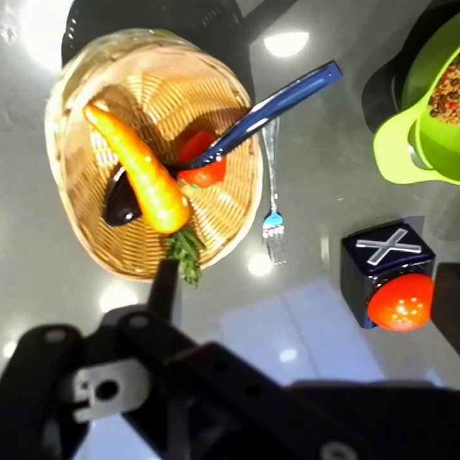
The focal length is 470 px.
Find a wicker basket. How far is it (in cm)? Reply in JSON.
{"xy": [222, 224], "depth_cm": 50.9}
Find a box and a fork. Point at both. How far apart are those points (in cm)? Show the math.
Box: pixel (383, 252), depth ~ 59.7 cm
Fork: pixel (273, 224), depth ~ 57.8 cm
Difference in the image plane ~ 14.6 cm
Depth difference = 59.7 - 57.8 = 1.9 cm
Straight-line distance = sqrt(difference in the image plane**2 + depth difference**2) = sqrt(14.6**2 + 1.9**2) = 14.7 cm
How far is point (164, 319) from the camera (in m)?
0.116
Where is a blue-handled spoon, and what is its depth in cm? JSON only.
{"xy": [286, 98], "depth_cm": 37.5}
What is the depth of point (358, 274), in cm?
58.8
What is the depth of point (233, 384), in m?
0.086
